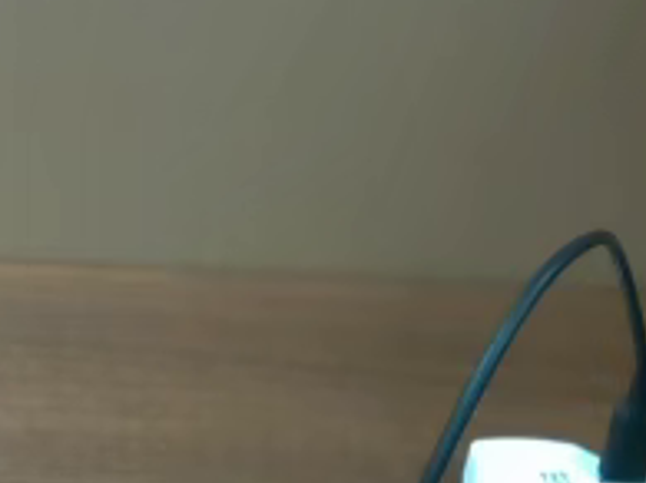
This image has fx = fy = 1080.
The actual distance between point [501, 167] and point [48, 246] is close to 27 centimetres.
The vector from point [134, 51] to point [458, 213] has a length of 21 centimetres.
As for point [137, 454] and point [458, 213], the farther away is point [458, 213].
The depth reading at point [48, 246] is 62 centimetres.
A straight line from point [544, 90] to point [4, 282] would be 32 centimetres long.
